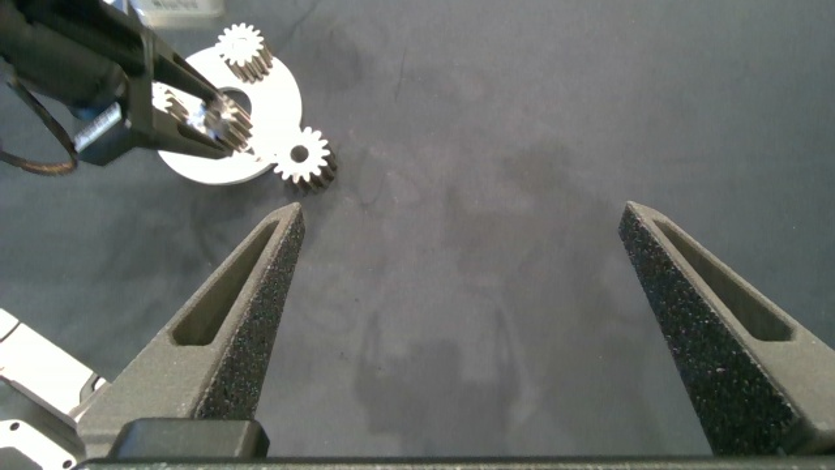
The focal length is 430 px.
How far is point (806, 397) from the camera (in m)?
0.066
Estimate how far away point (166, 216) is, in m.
0.379
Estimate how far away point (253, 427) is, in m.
0.064
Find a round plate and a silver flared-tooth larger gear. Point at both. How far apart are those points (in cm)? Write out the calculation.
Round plate: pixel (274, 95), depth: about 39.2 cm
Silver flared-tooth larger gear: pixel (242, 45), depth: about 37.5 cm
Offset across the image: about 4.6 cm
Depth offset = 39.2 - 37.5 = 1.7 cm
Straight-line distance = sqrt(offset across the image^2 + depth offset^2) = sqrt(4.6^2 + 1.7^2) = 4.9 cm
